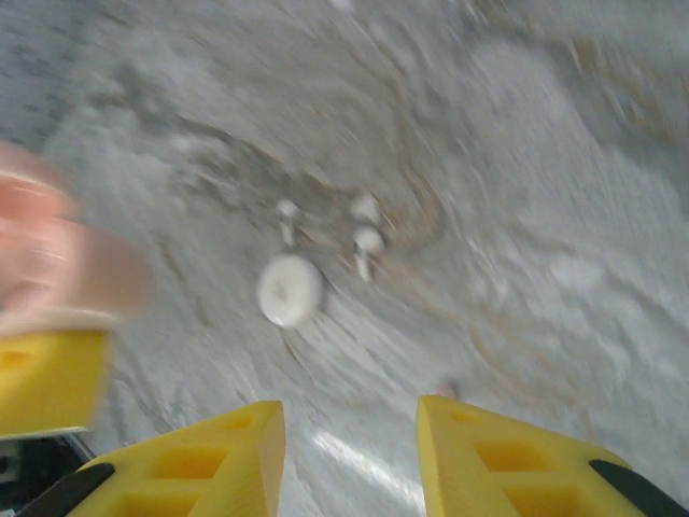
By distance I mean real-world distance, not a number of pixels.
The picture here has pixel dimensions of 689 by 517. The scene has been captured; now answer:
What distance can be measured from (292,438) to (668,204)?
25.6 cm

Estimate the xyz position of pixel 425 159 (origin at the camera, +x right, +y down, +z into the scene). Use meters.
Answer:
(0.051, -0.063, 0.269)

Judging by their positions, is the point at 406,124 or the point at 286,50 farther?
the point at 286,50

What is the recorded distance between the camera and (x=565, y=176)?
0.22 metres

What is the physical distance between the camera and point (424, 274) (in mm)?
256

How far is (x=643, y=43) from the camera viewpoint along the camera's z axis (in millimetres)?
216

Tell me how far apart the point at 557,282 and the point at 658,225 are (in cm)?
5.2

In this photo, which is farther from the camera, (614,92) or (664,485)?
(614,92)

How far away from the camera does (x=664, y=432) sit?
18.5 cm

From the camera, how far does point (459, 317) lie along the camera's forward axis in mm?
241

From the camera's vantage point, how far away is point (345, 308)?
28.1 cm

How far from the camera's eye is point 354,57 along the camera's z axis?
314mm

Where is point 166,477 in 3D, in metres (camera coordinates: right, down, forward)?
(-0.029, 0.035, 0.067)

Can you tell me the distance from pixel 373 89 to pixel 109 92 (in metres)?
0.38

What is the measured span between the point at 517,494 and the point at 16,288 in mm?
100

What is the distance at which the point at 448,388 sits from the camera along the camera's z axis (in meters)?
0.24

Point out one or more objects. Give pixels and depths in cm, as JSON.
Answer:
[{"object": "round pale disc", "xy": [289, 291], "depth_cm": 28.3}, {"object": "small white stemmed earbud", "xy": [286, 218], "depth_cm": 31.2}]

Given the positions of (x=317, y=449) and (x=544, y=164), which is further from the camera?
(x=317, y=449)
